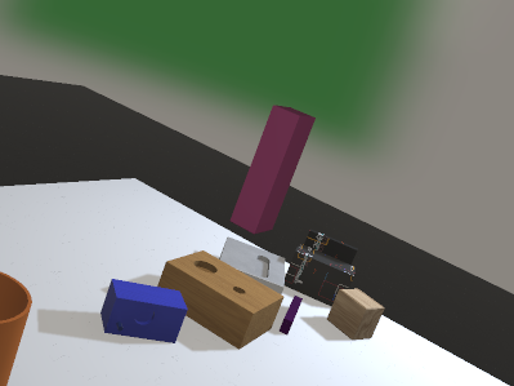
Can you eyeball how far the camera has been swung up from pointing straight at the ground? Approx. 76°.
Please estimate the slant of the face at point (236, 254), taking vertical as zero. Approx. 90°.
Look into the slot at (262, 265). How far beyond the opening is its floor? Approx. 0.8 centimetres.
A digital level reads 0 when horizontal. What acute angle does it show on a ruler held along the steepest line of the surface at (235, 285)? Approx. 7°.
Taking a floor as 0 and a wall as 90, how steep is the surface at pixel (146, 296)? Approx. 2°.
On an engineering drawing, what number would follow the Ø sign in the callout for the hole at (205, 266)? Approx. 3.3 centimetres.
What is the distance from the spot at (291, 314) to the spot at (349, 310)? Approx. 9.7 centimetres.
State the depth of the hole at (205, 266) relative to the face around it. Approx. 0.9 centimetres.
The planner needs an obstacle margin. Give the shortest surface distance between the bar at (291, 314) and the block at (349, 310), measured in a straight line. Approx. 4.4 centimetres.
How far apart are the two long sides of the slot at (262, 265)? Approx. 2.0 centimetres.
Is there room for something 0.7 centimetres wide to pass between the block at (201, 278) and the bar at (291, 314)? Yes.
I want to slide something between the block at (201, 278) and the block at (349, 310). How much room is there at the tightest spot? Approx. 12.6 centimetres.
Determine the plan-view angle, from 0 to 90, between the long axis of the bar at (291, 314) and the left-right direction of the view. Approx. 77°.
